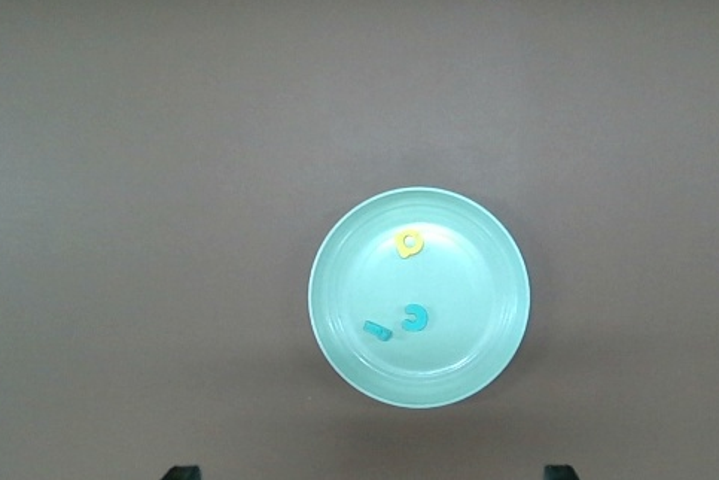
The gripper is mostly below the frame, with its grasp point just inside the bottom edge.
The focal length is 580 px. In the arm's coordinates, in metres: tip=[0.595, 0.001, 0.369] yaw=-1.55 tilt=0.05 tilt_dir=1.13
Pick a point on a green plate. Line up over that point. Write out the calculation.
Green plate: pixel (417, 294)
Going straight down, the gripper lands at: (420, 301)
Error right in the picture ≈ -0.003 m
Error up in the picture ≈ 0.006 m
Picture right, in the arm's axes = (cos(yaw), sin(yaw)) = (cos(-1.55), sin(-1.55)) = (0.021, -1.000)
Picture up, in the arm's axes = (-sin(yaw), cos(yaw)) = (1.000, 0.021)
Move = error right * picture right + error up * picture up = -0.003 * (0.021, -1.000) + 0.006 * (1.000, 0.021) = (0.006, 0.003) m
Goal = tip + move = (0.595, 0.001) + (0.006, 0.003) = (0.601, 0.004) m
Distance to move = sqrt(0.006^2 + 0.003^2) = 0.007 m
Lined up to begin with (within 0.02 m)? 0.007 < 0.02, so yes
